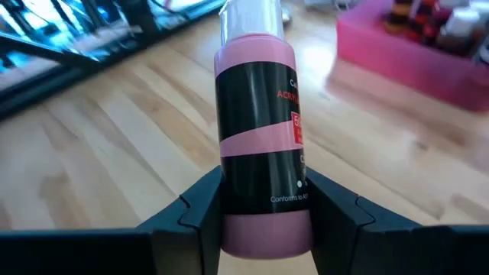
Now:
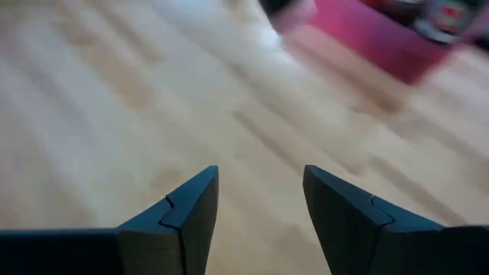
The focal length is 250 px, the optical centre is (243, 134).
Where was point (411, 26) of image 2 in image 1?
[470, 55]
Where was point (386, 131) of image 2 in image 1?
[462, 166]
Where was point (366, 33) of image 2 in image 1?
[418, 69]
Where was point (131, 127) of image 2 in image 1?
hidden
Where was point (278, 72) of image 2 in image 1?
[332, 117]
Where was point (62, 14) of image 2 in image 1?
[136, 86]
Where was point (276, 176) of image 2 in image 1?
hidden
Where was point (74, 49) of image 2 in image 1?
[147, 115]
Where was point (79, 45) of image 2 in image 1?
[151, 111]
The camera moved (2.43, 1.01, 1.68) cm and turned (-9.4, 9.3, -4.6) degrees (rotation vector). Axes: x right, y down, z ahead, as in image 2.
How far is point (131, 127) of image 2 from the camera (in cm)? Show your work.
Match in image 1: hidden, so can't triangulate
Estimated depth: about 28.4 cm
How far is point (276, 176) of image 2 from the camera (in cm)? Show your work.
Match in image 1: hidden, so can't triangulate
Estimated depth: about 26.6 cm
